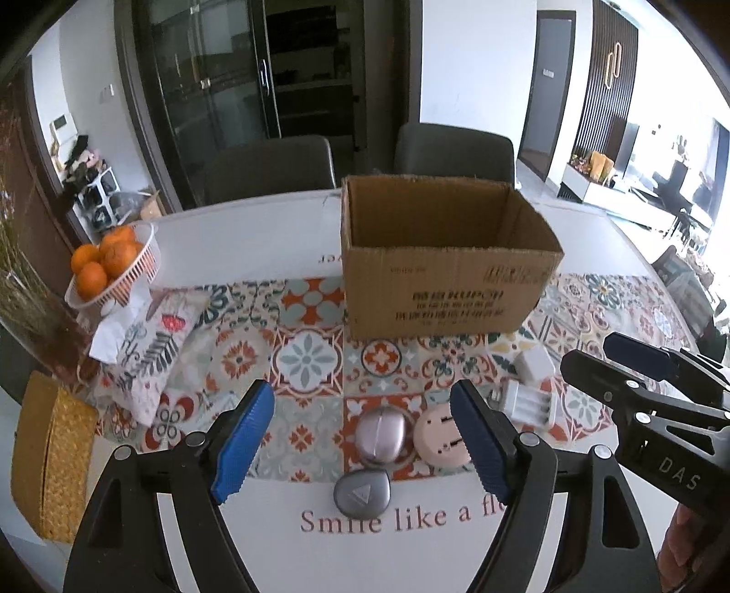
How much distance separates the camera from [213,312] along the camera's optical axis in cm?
39.4

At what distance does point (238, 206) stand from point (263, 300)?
338mm

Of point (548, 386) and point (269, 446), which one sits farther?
point (548, 386)

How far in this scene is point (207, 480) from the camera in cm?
5.8

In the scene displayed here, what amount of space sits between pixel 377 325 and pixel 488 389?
0.514 feet

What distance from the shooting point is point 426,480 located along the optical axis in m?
0.245

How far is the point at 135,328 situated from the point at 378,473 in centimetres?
35.1

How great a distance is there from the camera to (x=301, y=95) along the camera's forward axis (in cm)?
239.8

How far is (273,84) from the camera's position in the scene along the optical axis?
1026mm

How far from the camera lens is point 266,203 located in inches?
23.36

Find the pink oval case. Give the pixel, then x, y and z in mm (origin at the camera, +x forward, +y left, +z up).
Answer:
(382, 434), at (254, -20, -121)

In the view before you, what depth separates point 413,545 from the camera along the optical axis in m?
0.201

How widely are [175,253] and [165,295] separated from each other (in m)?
0.219

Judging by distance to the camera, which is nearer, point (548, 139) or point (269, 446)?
point (269, 446)

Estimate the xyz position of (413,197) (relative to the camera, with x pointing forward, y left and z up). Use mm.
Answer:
(344, -67, 148)

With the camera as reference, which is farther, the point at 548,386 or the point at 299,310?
the point at 299,310

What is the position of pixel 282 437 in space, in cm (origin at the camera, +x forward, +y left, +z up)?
(27.9, 8.8, -14.1)

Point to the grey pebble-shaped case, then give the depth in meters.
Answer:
(362, 494), 0.218 meters

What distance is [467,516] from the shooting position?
215 millimetres
